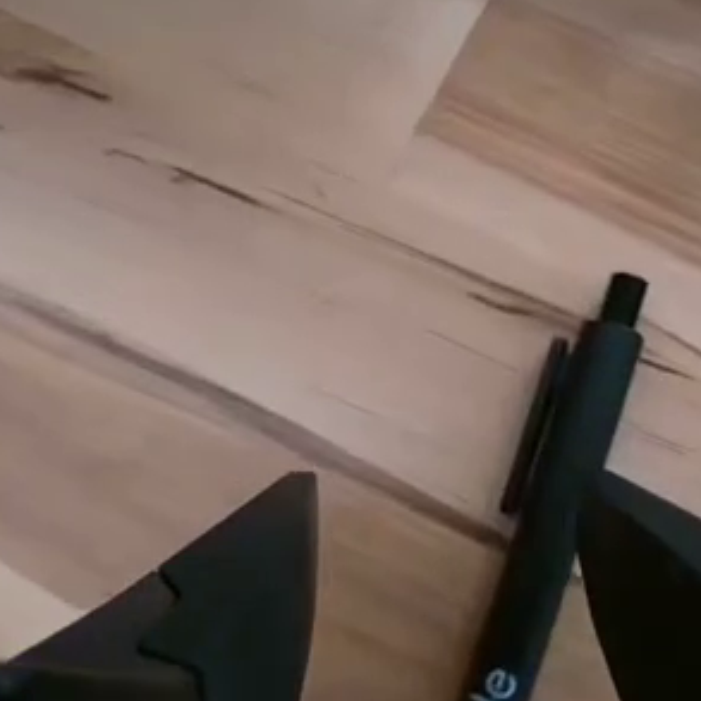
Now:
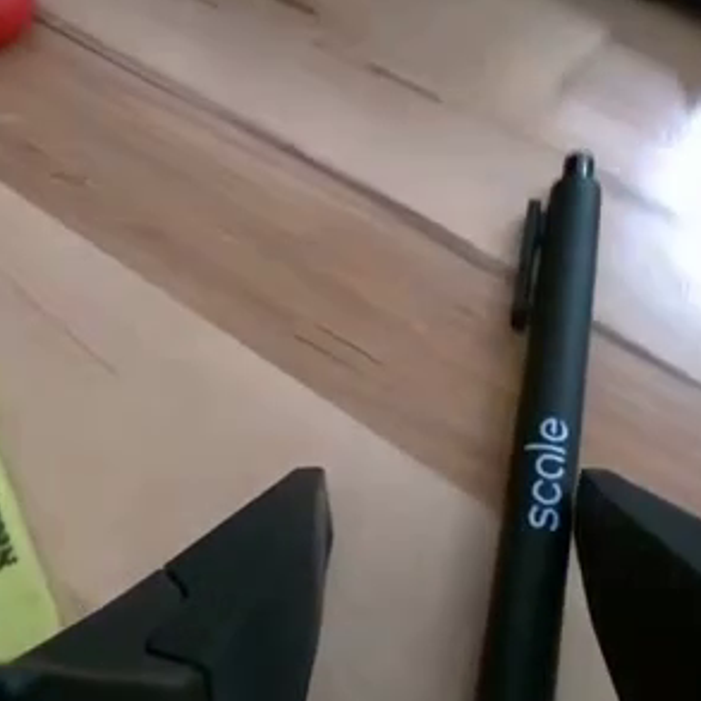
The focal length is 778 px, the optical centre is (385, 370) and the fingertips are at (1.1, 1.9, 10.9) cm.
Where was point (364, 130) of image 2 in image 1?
[173, 280]
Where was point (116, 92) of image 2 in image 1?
out of view
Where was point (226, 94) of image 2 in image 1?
[23, 273]
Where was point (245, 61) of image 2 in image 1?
[36, 216]
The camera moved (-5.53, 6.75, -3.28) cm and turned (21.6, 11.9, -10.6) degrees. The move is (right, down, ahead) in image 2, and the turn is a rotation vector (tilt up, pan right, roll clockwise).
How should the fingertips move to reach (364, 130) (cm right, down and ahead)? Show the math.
Same point in image 1: (173, 280)
Lens distortion: small
Without the rotation = (173, 280) rotated by (-21.6, -11.9, 10.6) degrees = (-27, 524)
Parallax in y = 524 - 130 = 394 px
Pixels from centre = 524 - 370 = 154 px
Depth = (focal length * move down - pixels from centre * move ahead) / parallax = (778 * 6.75 - 154 * (-3.28)) / 394 = (5251.5 - (-505.12)) / 394 = 5756.62 / 394 = 14.6 cm
Right of the camera = (x - centre x) * depth / focal length = (364 - 385) * 14.6 / 778 = -0.4 cm
Down from the camera = (y - centre y) * depth / focal length = (130 - 370) * 14.6 / 778 = -4.5 cm
From the fingertips = (right, down, depth) - fingertips = (-0.4, -4.5, 14.6) - (1.1, 1.9, 10.9) = (-1.5, -6.4, 3.7) cm
Between the fingers? no
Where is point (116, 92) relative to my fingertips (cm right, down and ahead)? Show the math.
Same point in image 1: out of view, so can't triangulate
Depth by eye ≈ 14.0 cm
Right of the camera = (x - centre x) * depth / focal length = (116 - 385) * 14.0 / 778 = -4.8 cm
Down from the camera = (y - centre y) * depth / focal length = (92 - 370) * 14.0 / 778 = -5.0 cm
From the fingertips = (right, down, depth) - fingertips = (-4.8, -5.0, 14.0) - (1.1, 1.9, 10.9) = (-5.9, -6.9, 3.1) cm
Between the fingers? no
